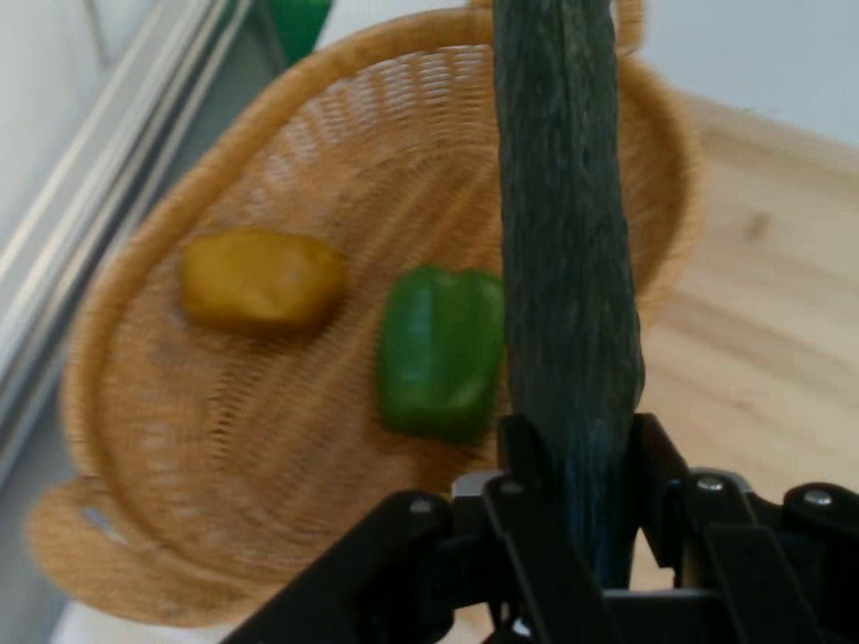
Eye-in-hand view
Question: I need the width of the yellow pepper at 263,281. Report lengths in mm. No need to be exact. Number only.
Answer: 57

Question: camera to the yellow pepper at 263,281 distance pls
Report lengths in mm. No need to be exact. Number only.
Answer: 429

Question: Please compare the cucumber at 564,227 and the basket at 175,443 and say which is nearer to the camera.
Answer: cucumber

